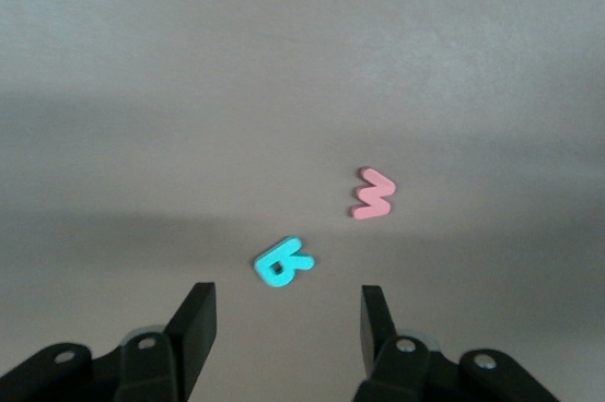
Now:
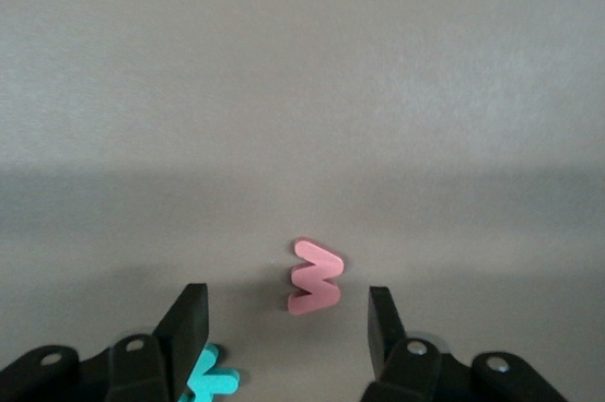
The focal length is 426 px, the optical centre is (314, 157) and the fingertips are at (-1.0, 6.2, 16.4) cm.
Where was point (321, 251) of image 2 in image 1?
[381, 177]
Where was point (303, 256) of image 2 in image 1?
[368, 179]
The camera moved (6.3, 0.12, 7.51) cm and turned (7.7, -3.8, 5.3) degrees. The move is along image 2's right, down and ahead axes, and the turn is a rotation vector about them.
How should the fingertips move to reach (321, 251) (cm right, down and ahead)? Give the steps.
Match in image 1: (381, 177)
Lens distortion: small
Without the rotation = (381, 177) rotated by (-7.7, 3.8, -5.3) degrees = (416, 228)
Parallax in x = 416 - 321 = 95 px
Pixels from centre = 416 - 314 = 102 px
Depth = (focal length × move right - pixels from centre × move ahead) / parallax = (426 × 6.3 - 102 × 7.51) / 95 = (2683.8 - 766.02) / 95 = 1917.78 / 95 = 20.2 cm
Right of the camera = (x - centre x) × depth / focal length = (321 - 314) × 20.2 / 426 = 0.3 cm
Down from the camera = (y - centre y) × depth / focal length = (251 - 157) × 20.2 / 426 = 4.5 cm
Offset = (right, down, depth) - fingertips = (0.3, 4.5, 20.2) - (-1.0, 6.2, 16.4) = (1.3, -1.7, 3.8) cm
Between the fingers? no
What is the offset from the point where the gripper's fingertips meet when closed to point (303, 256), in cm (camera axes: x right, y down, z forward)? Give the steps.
Match in image 1: (368, 179)
Lens distortion: small
Without the rotation = (368, 179) rotated by (-7.7, 3.8, -5.3) degrees = (403, 231)
Parallax in x = 403 - 303 = 100 px
Pixels from centre = 403 - 314 = 89 px
Depth = (focal length × move right - pixels from centre × move ahead) / parallax = (426 × 6.3 - 89 × 7.51) / 100 = (2683.8 - 668.39) / 100 = 2015.41 / 100 = 20.2 cm
Right of the camera = (x - centre x) × depth / focal length = (303 - 314) × 20.2 / 426 = -0.5 cm
Down from the camera = (y - centre y) × depth / focal length = (256 - 157) × 20.2 / 426 = 4.7 cm
Offset = (right, down, depth) - fingertips = (-0.5, 4.7, 20.2) - (-1.0, 6.2, 16.4) = (0.5, -1.5, 3.8) cm
Between the fingers? no
